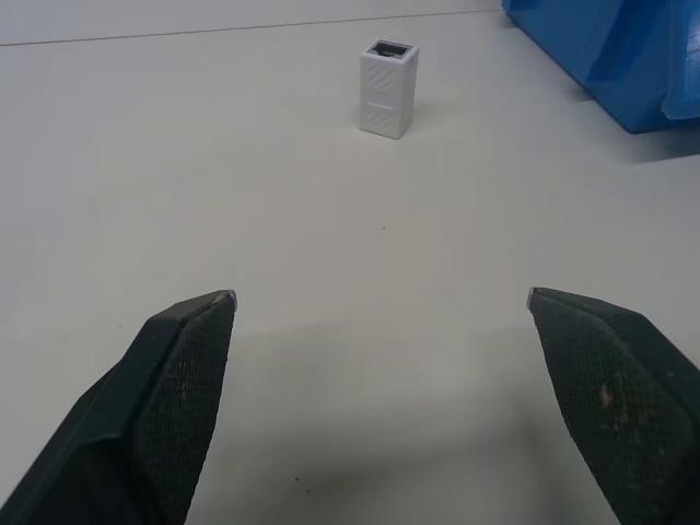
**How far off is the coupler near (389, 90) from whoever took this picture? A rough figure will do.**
19 cm

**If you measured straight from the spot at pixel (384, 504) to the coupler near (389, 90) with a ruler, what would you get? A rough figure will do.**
16 cm

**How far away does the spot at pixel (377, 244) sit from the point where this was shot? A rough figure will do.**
16 cm

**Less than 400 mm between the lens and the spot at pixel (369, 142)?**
yep

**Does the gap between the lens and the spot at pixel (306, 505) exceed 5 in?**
nope

